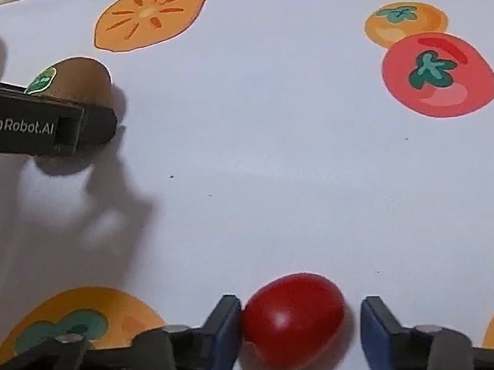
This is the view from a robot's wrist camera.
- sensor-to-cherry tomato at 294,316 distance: 14.7 cm
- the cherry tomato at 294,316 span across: 3.4 cm
